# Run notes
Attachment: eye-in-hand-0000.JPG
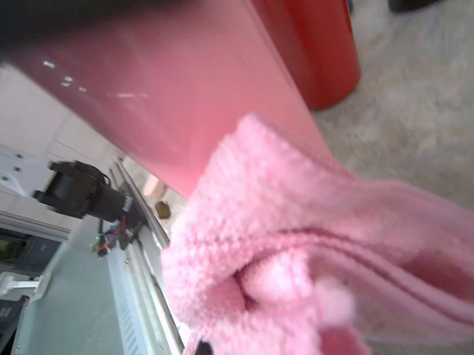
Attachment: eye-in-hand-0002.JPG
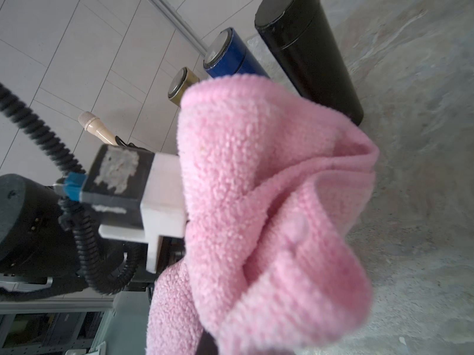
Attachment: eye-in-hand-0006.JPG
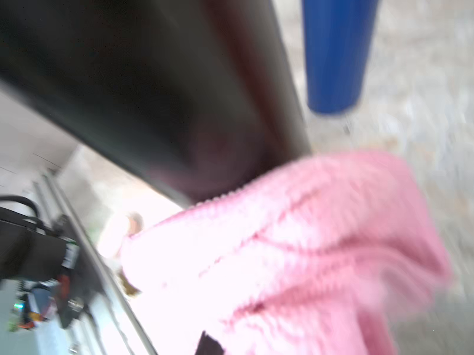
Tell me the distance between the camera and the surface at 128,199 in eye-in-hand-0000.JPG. 406 millimeters
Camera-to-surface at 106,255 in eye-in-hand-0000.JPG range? 384 millimeters
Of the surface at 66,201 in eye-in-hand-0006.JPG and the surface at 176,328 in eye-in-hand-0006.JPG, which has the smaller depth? The surface at 176,328 in eye-in-hand-0006.JPG
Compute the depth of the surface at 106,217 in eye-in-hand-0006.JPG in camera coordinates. 346 millimeters
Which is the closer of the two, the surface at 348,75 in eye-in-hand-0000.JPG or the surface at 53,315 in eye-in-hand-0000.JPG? The surface at 348,75 in eye-in-hand-0000.JPG
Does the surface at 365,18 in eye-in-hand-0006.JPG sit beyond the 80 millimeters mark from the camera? Yes
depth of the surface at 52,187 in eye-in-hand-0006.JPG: 456 millimeters
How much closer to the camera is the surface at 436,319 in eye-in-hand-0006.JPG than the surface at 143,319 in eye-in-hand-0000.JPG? 93 millimeters
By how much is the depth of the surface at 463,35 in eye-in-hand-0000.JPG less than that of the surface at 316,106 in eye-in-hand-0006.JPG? 91 millimeters
